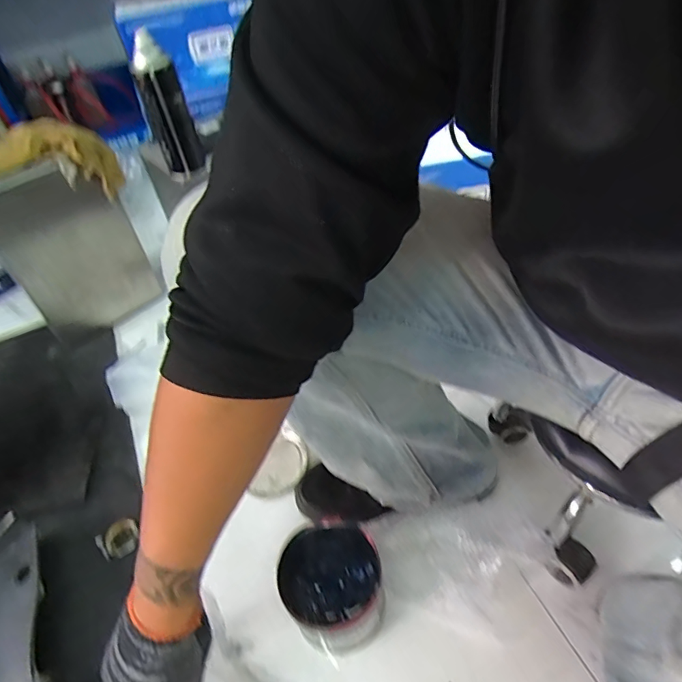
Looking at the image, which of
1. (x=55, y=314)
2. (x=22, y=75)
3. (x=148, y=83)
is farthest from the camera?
(x=22, y=75)

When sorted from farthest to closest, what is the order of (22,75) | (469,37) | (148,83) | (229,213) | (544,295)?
(22,75)
(148,83)
(544,295)
(229,213)
(469,37)

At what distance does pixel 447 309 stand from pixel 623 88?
0.760 ft

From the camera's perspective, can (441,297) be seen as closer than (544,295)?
No

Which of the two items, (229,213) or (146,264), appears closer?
(229,213)

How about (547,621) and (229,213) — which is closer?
(229,213)

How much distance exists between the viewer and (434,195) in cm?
36.8

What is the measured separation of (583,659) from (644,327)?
49.9cm

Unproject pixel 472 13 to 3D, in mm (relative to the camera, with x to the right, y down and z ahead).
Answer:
(52, -130, 189)

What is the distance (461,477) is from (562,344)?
0.861ft

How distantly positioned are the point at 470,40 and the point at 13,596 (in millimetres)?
762

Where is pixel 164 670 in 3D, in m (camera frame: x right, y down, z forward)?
(-0.142, 0.266, 0.384)

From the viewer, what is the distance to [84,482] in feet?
2.356

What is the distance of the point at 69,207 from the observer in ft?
2.903

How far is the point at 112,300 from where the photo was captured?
101.0cm

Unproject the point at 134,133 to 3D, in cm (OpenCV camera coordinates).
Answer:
(-65.0, -65.4, 149.9)

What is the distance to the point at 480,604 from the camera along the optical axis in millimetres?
594

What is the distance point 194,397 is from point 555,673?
21.02 inches

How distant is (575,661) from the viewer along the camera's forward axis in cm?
54.4

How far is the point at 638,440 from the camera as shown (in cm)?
37.1

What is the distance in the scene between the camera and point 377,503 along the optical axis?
0.648 metres

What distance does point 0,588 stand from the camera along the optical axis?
0.611 m

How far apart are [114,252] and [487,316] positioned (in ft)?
2.580
